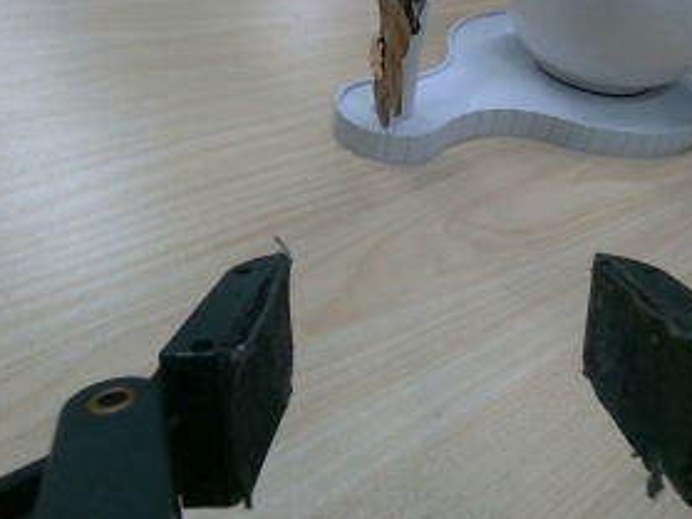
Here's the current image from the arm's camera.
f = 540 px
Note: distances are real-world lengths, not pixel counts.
The distance from the point at (x=678, y=440) to the point at (x=93, y=28) is 36 cm.
The distance from the point at (x=182, y=398) to the point at (x=606, y=465) is 13 cm.
The distance from the point at (x=598, y=348) to the point at (x=219, y=415) is 7 cm.
The point at (x=239, y=271) lies at roughly 10 cm from the camera.
Of the point at (x=93, y=28) and the point at (x=678, y=440), the one farther from the camera is the point at (x=93, y=28).
The distance between the lens and the point at (x=182, y=398) is 7 cm.
The camera is separated from the point at (x=219, y=415) by 7 cm.
